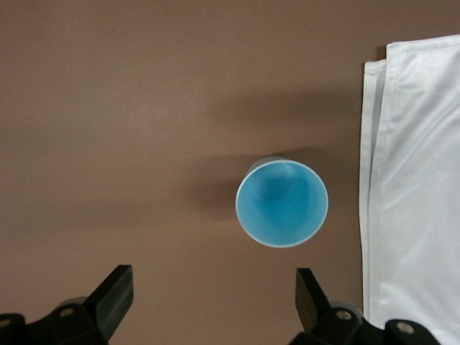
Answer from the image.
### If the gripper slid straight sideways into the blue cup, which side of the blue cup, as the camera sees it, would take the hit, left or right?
left

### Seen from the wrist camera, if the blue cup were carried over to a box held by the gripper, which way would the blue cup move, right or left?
left

